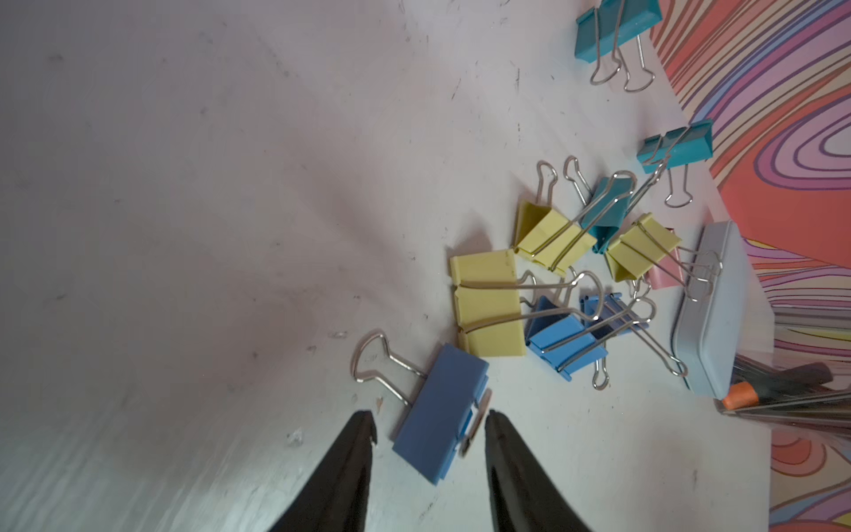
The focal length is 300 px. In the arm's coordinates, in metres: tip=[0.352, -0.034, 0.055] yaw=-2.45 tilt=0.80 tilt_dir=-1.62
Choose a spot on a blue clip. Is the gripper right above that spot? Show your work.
Blue clip: at (430, 438)
Spot straight below the gripper: (370, 392)
Offset right in the picture ≈ 0.019 m
Offset up in the picture ≈ -0.017 m
Picture right, in the arm's axes = (cos(yaw), sin(yaw)) = (cos(-2.45), sin(-2.45)) = (-0.770, -0.638)
Picture up, in the arm's axes = (-sin(yaw), cos(yaw)) = (0.638, -0.770)
Move = offset right × picture right + offset up × picture up = 0.019 × (-0.770, -0.638) + (-0.017) × (0.638, -0.770) = (-0.025, 0.001) m
Target = tip + move = (0.352, -0.034) + (-0.025, 0.001) = (0.327, -0.033) m
Distance to move = √((-0.025)² + 0.001²) = 0.025 m
Lined up (within 0.02 m)? 0.025 ≥ 0.02, so no
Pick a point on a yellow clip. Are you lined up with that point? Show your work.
Yellow clip: at (645, 244)
Spot straight below the gripper: (370, 392)
Offset right in the picture ≈ 0.222 m
Offset up in the picture ≈ 0.074 m
Picture right, in the arm's axes = (cos(yaw), sin(yaw)) = (cos(-2.45), sin(-2.45)) = (-0.770, -0.638)
Picture up, in the arm's axes = (-sin(yaw), cos(yaw)) = (0.638, -0.770)
Move = offset right × picture right + offset up × picture up = 0.222 × (-0.770, -0.638) + 0.074 × (0.638, -0.770) = (-0.124, -0.199) m
Target = tip + move = (0.352, -0.034) + (-0.124, -0.199) = (0.228, -0.233) m
Distance to move = √((-0.124)² + (-0.199)²) = 0.234 m
Lined up (within 0.02 m)? 0.234 ≥ 0.02, so no
